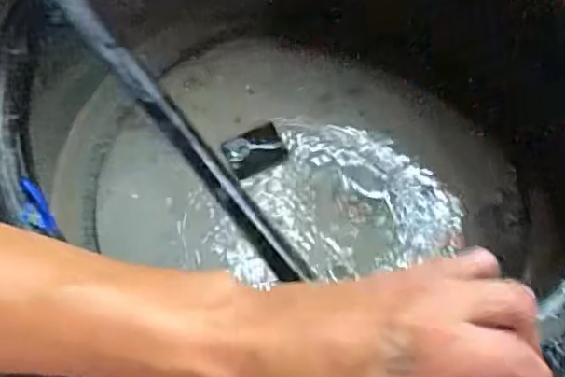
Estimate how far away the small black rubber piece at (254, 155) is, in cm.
77.4
